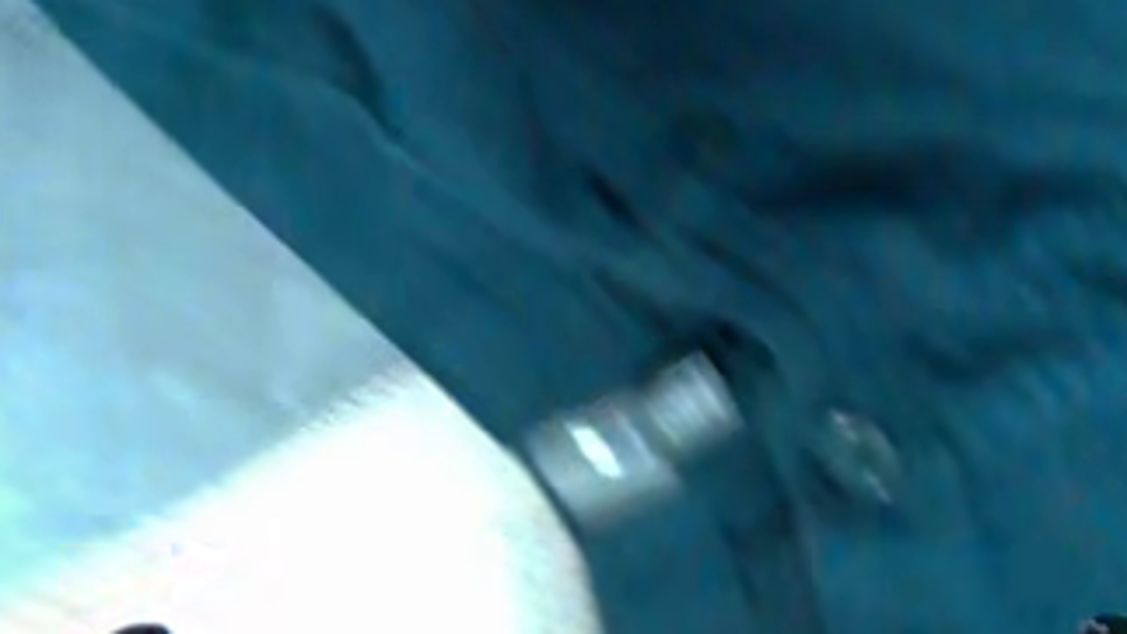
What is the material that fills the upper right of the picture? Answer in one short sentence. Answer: It is a creased piece of fabric.
Looking at this picture, how long is the item near (638,436), in cm? Leave out the unit. Answer: 5.1
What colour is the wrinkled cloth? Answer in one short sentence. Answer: The wrinkled cloth is dark teal blue.
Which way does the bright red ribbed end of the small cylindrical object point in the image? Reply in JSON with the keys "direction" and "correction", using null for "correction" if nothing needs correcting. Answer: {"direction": "up and to the right", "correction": "The ribbed end is silvery grey, not bright red."}
How much is the width of the item near (638,436), in cm? Leave out the unit. Answer: 3.0
